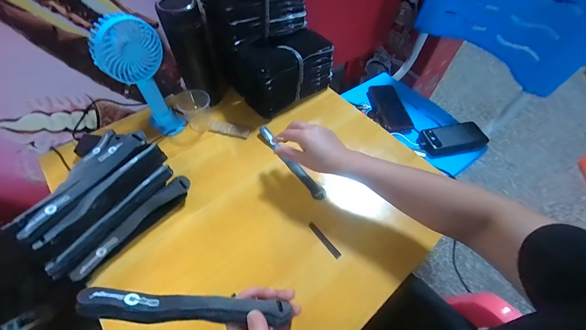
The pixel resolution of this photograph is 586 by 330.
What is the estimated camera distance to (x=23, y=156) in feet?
1.760

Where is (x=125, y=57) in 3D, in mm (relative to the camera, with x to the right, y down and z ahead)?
(-285, -182, 438)

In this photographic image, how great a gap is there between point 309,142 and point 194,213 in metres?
0.241

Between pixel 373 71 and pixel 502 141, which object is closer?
pixel 373 71

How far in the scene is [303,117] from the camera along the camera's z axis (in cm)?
67.6

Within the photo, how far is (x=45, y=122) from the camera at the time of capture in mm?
524

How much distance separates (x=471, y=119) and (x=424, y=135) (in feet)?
4.588

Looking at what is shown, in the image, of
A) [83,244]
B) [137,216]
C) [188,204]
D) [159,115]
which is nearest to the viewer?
[83,244]

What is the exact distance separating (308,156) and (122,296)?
286mm

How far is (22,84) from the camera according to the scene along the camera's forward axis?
0.463 metres

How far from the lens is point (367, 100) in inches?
30.87

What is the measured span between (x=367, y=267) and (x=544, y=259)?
216mm

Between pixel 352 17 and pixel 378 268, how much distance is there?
4.208 ft

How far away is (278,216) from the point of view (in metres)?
0.458

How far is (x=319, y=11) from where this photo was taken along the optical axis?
1421 millimetres

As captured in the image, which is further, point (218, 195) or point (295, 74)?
point (295, 74)

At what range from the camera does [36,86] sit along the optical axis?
1.566 ft

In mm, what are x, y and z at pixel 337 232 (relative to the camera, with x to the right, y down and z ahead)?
(76, 116, 442)

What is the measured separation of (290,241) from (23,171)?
596mm

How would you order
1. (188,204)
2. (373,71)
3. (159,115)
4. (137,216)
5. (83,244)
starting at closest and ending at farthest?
(83,244), (137,216), (188,204), (159,115), (373,71)

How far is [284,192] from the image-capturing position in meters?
0.483

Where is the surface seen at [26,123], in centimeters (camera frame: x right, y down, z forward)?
(-52.3, -8.1, 50.6)
